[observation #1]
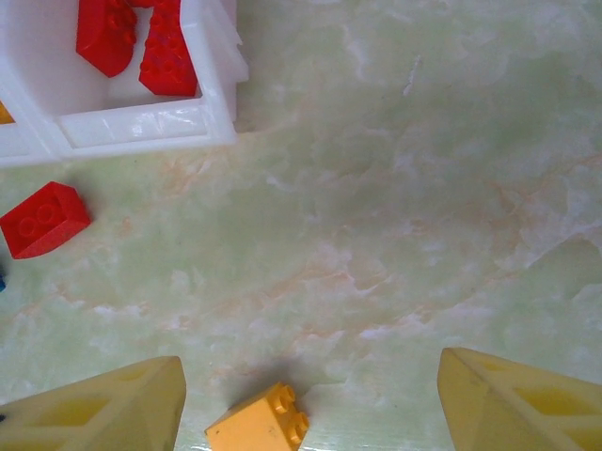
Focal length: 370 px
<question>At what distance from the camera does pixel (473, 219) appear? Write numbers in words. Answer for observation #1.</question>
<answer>twenty-one centimetres</answer>
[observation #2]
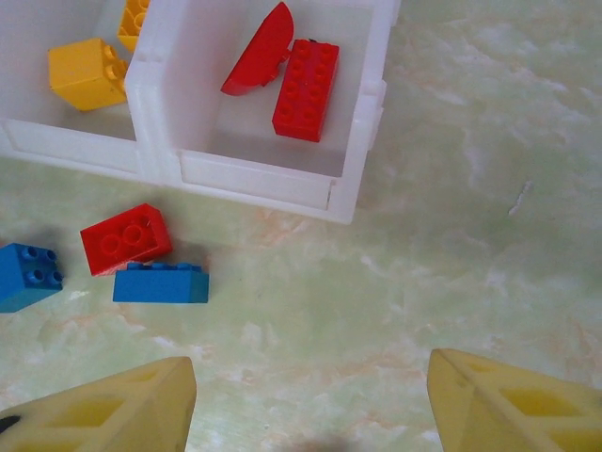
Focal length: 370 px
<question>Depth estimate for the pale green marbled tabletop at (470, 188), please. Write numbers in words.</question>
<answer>twenty-four centimetres</answer>
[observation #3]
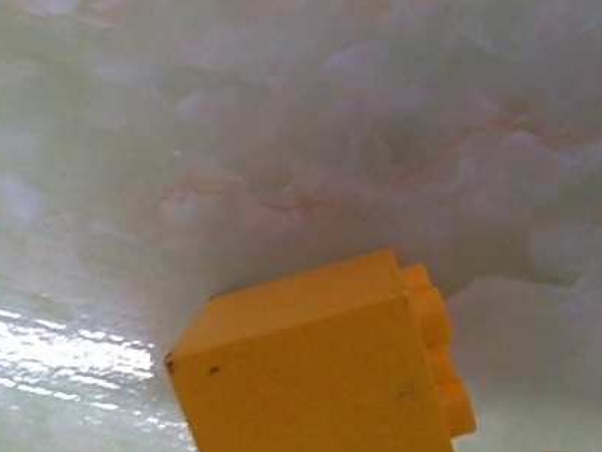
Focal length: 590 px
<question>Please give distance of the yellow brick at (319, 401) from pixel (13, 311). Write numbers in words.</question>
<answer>seven centimetres</answer>
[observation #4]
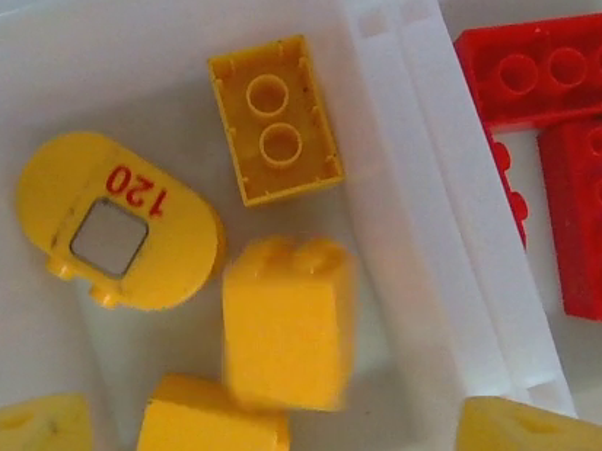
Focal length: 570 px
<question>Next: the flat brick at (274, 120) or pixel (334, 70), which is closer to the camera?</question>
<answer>pixel (334, 70)</answer>
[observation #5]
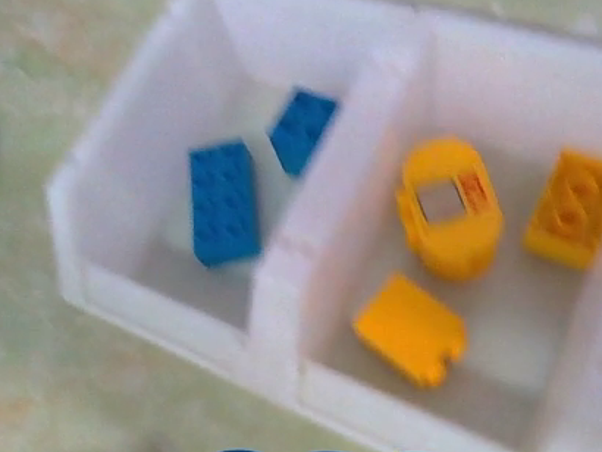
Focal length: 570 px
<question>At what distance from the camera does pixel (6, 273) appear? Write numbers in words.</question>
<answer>thirty-four centimetres</answer>
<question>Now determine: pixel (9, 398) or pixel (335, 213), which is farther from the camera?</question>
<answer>pixel (9, 398)</answer>
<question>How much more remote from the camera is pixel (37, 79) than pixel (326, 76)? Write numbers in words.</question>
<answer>eight centimetres</answer>
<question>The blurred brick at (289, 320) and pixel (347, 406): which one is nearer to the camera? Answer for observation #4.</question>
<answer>the blurred brick at (289, 320)</answer>
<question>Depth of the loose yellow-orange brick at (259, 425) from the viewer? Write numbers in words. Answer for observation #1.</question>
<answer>eighteen centimetres</answer>
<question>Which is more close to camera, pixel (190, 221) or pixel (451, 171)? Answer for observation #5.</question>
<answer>pixel (451, 171)</answer>
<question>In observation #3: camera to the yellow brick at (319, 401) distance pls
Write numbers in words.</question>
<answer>nine centimetres</answer>
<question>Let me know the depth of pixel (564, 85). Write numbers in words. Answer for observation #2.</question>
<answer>twenty-five centimetres</answer>
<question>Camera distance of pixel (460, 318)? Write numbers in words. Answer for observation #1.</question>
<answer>twenty centimetres</answer>
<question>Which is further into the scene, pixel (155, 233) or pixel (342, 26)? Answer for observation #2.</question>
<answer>pixel (342, 26)</answer>
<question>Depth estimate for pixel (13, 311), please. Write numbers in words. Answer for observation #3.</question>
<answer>twelve centimetres</answer>
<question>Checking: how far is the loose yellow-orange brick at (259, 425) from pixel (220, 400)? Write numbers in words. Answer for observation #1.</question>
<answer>five centimetres</answer>
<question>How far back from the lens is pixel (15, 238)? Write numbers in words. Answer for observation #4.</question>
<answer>sixteen centimetres</answer>
